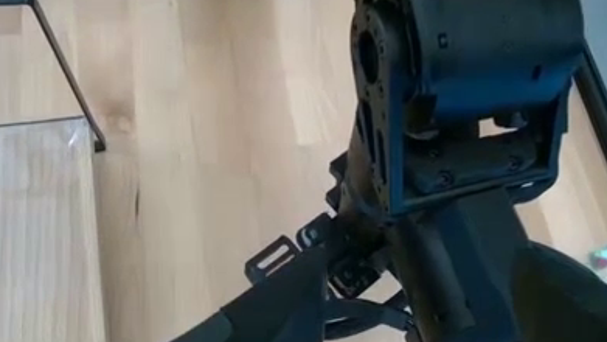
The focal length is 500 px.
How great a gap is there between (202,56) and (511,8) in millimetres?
399

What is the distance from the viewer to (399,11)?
0.161 metres

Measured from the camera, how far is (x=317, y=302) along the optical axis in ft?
0.311

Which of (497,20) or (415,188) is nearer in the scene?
(497,20)

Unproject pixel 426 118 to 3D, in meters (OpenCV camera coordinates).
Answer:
(0.043, -0.018, 0.172)

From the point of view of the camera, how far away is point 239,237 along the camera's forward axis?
443 mm

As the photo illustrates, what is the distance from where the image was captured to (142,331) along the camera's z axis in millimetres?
402

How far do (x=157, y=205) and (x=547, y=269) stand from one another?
396 millimetres

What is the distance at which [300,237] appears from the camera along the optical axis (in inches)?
12.65

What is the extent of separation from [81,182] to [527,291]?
1.228 feet

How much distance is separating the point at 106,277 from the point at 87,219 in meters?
0.057

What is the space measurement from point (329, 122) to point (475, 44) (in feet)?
1.146

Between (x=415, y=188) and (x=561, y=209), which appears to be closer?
(x=415, y=188)

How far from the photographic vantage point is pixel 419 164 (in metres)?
0.183

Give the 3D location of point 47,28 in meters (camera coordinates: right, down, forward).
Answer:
(-0.157, -0.088, 0.332)

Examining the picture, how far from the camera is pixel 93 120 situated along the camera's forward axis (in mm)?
472

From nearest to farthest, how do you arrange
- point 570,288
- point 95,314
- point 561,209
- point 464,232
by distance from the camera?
point 570,288 < point 464,232 < point 95,314 < point 561,209

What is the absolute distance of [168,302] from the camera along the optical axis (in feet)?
1.357

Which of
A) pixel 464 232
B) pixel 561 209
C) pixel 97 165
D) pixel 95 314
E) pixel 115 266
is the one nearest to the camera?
pixel 464 232

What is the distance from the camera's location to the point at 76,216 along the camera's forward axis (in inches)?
15.30

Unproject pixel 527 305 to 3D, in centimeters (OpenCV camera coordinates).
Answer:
(4.2, 2.5, 8.9)

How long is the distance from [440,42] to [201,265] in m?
0.327

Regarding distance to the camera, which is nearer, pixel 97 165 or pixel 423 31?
pixel 423 31
